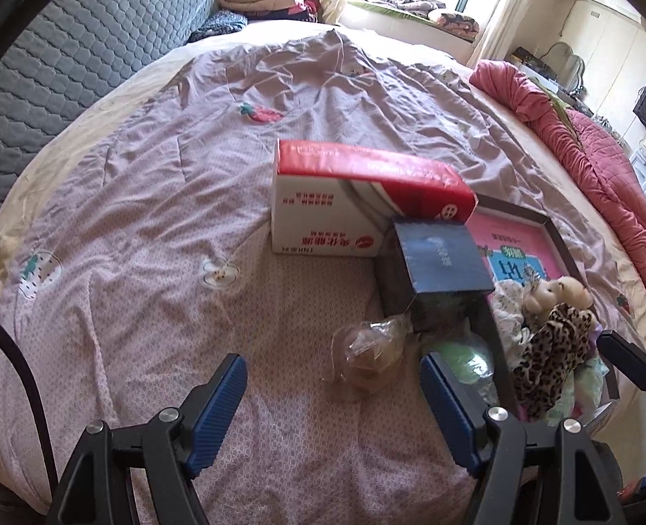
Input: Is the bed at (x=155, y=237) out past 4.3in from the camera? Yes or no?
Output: Yes.
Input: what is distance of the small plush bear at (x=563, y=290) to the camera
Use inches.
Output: 8.2in.
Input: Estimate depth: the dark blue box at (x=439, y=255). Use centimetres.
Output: 20.4cm.
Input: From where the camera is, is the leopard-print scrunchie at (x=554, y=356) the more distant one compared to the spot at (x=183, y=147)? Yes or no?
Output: No.
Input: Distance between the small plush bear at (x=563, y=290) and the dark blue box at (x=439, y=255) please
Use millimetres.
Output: 157mm.
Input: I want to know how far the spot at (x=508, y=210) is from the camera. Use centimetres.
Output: 33.2cm.
